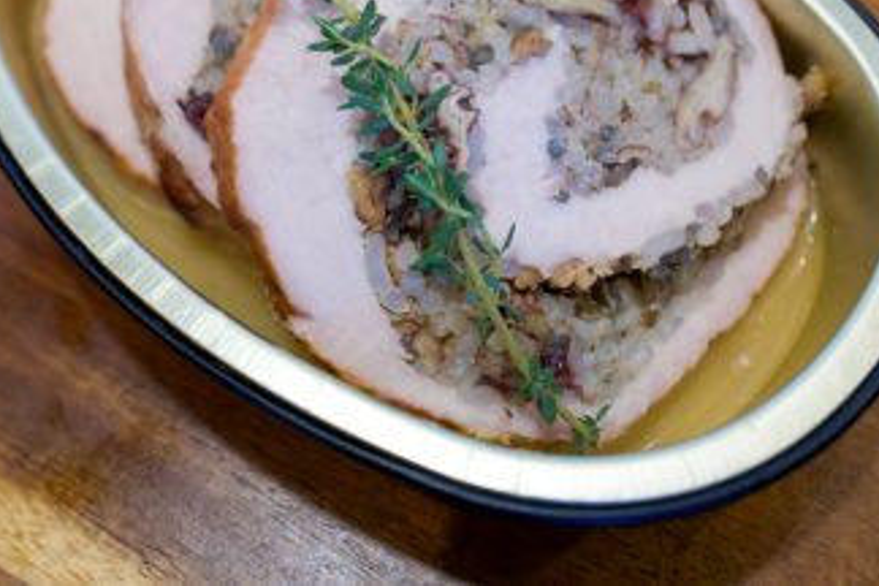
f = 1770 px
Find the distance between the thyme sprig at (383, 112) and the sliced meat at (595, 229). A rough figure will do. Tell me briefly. Around 49 millimetres.
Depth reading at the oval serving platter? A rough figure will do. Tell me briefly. Depth: 371 millimetres.
